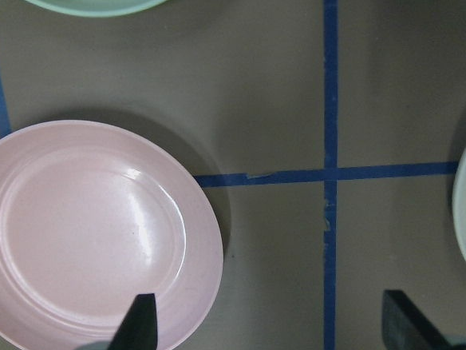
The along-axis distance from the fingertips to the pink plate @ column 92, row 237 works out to 12 cm.
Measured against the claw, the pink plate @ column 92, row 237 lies left.
